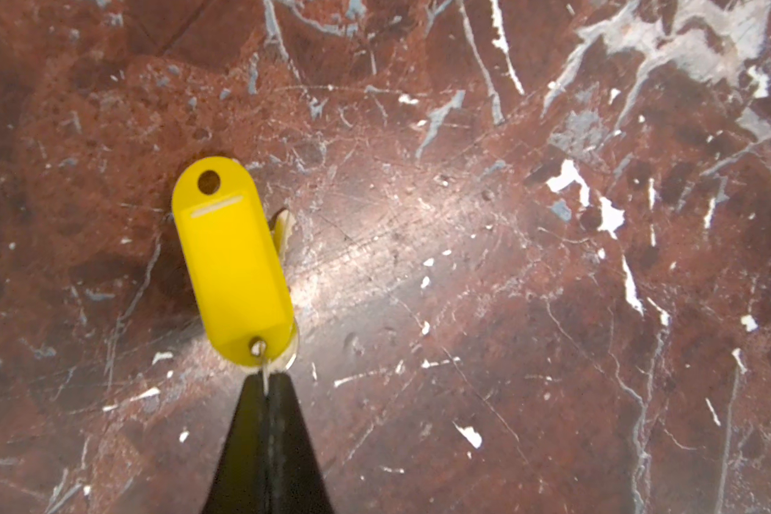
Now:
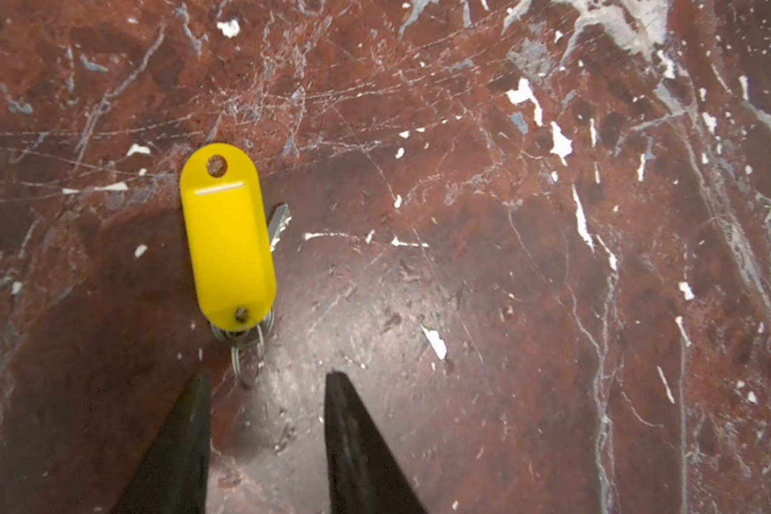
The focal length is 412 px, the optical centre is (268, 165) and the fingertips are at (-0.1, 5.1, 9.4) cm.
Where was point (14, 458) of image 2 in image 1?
out of view
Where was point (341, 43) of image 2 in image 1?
[350, 190]
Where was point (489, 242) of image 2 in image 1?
[526, 337]
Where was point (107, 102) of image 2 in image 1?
[122, 324]
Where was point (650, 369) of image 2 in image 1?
[697, 403]
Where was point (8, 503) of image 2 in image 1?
out of view
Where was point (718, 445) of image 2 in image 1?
[764, 448]
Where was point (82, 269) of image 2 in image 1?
[137, 463]
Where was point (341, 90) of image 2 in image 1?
[355, 238]
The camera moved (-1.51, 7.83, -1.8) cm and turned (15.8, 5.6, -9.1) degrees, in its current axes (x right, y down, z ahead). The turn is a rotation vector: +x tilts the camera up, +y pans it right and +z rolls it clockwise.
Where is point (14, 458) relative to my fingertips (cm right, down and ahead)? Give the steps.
Same point in image 1: out of view, so can't triangulate
Depth by eye ≈ 10.2 cm
Right of the camera ≈ -6.3 cm
Down from the camera ≈ 6.8 cm
Offset = (right, down, depth) − fingertips = (-6.3, 6.8, 10.2) − (-0.1, 5.1, 9.4) = (-6.2, 1.7, 0.8) cm
If I closed now, would that point be between the fingertips? no
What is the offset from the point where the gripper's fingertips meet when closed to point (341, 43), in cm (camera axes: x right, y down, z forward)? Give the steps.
Same point in image 1: (350, 190)
Lens distortion: small
With the camera's turn undone = (350, 190) rotated by (-15.8, -5.6, 9.1) degrees = (298, 318)
Parallax in y = 318 − 43 = 275 px
Pixels from centre = 318 − 165 = 153 px
Depth = (focal length × move down − pixels from centre × move ahead) / parallax = (412 × 7.83 − 153 × (-1.8)) / 275 = (3225.96 − (-275.4)) / 275 = 3501.36 / 275 = 12.7 cm
Right of the camera ≈ 2.3 cm
Down from the camera ≈ -3.5 cm
Offset = (right, down, depth) − fingertips = (2.3, -3.5, 12.7) − (-0.1, 5.1, 9.4) = (2.4, -8.6, 3.3) cm
If I closed now, would that point be between the fingertips? no
